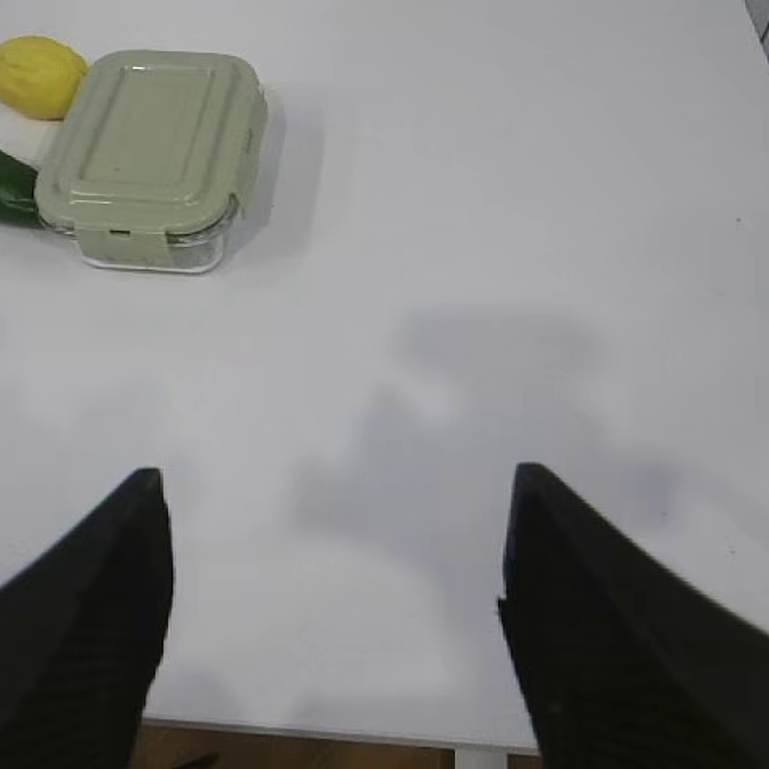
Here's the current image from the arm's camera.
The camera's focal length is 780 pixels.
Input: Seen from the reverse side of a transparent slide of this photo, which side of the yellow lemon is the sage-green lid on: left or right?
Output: Left
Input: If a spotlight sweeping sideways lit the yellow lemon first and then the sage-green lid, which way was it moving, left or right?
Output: Right
